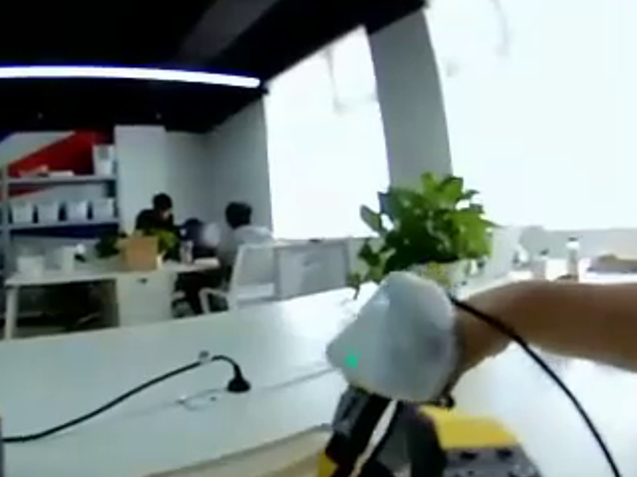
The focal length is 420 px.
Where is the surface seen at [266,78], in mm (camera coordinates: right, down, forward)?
(-519, -1782, 4412)

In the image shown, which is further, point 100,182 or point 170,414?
point 100,182

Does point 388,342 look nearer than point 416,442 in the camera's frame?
No

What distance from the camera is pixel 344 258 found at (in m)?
2.893

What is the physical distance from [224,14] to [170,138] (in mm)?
2682

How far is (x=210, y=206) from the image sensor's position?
18.215 ft

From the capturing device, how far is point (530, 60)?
7.432ft

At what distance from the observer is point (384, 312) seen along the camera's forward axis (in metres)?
0.245

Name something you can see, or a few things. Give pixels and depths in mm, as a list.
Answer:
- potted plant [428, 230]: 1035 mm

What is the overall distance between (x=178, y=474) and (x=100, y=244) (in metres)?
3.354

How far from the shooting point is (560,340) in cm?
26.2

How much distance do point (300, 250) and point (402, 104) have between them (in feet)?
4.543

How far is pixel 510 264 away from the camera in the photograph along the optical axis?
5.223 feet

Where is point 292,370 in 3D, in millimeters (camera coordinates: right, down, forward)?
(-38, 226, 696)

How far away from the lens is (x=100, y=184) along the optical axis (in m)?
4.613

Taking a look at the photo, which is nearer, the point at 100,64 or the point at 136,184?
the point at 100,64

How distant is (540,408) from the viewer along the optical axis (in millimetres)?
459

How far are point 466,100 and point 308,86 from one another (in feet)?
6.062
